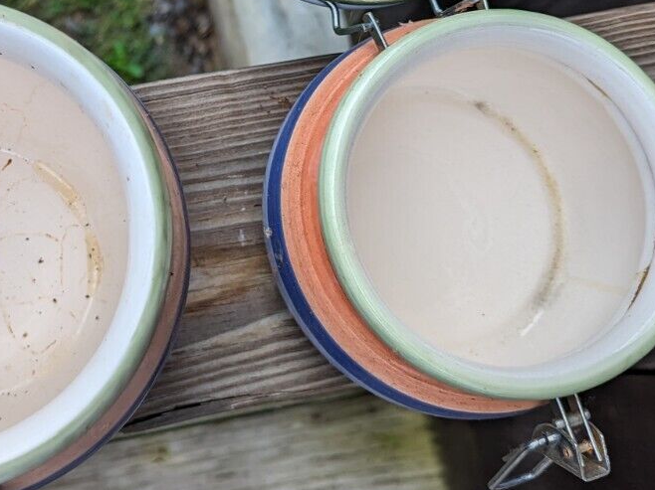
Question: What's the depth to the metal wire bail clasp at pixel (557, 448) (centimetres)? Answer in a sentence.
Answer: Relative to the camera, the metal wire bail clasp at pixel (557, 448) sits at a depth of 35.6cm.

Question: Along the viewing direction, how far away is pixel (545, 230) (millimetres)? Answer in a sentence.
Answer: Pixel (545, 230) appears at a camera distance of 371mm.

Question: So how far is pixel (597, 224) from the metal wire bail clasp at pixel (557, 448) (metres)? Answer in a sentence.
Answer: In the real scene, pixel (597, 224) and the metal wire bail clasp at pixel (557, 448) are separated by 0.070m, point to point.

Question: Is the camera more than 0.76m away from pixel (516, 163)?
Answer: no

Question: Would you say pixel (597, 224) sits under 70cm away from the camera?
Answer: yes

